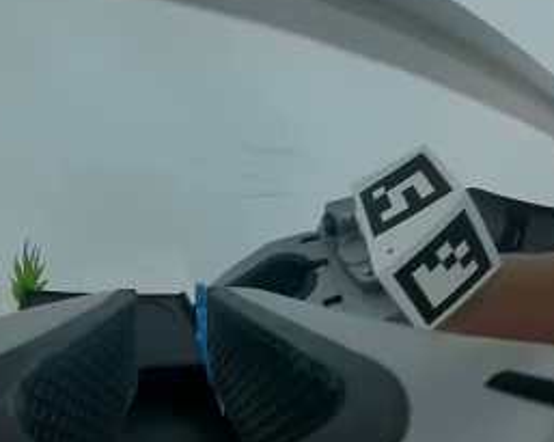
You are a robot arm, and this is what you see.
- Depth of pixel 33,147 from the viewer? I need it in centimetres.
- Roughly 46.9 centimetres from the viewpoint.
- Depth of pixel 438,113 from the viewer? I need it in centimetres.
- Roughly 88.9 centimetres from the viewpoint.
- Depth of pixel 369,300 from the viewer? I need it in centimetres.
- Roughly 21.7 centimetres from the viewpoint.
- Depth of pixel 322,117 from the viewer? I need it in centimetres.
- Roughly 71.9 centimetres from the viewpoint.
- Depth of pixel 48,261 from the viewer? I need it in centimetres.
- Roughly 56.4 centimetres from the viewpoint.
